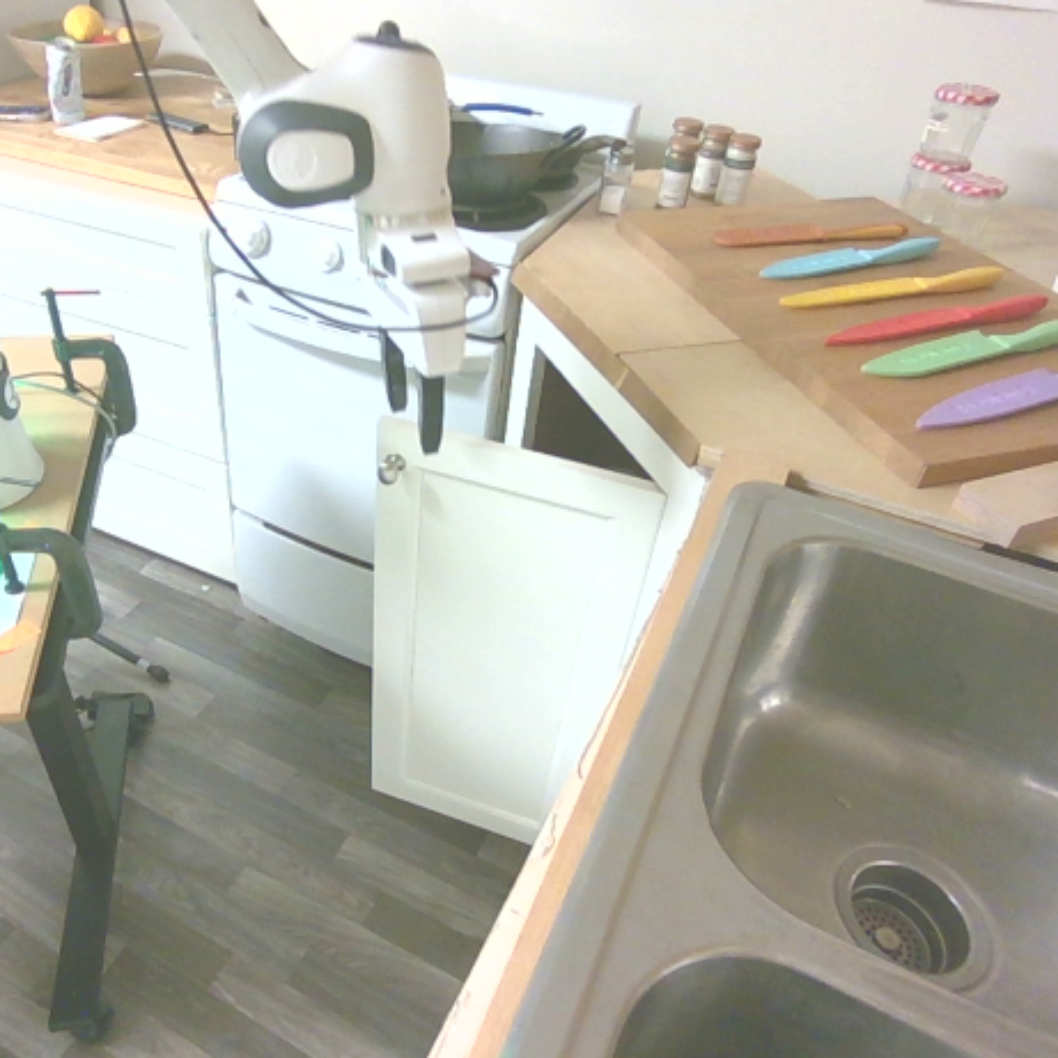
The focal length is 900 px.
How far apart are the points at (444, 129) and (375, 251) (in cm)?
11.2
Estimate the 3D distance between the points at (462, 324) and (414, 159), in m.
0.14
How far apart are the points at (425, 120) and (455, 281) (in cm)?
12.8
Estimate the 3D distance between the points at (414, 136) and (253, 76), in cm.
17.8
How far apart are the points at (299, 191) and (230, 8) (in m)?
0.18
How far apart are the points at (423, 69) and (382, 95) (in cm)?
3.8
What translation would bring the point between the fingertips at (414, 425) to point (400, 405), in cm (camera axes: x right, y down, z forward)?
-1.4, -2.4, 3.0
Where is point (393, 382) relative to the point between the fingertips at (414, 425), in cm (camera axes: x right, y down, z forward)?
-2.1, -4.6, 1.4
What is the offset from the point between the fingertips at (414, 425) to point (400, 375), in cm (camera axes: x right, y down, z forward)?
-1.4, -5.3, 1.3
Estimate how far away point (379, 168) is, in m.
0.74
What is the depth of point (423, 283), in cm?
75.1
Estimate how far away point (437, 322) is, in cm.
75.4
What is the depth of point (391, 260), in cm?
75.5
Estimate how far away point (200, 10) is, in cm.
75.8
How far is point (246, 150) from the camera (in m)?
0.72
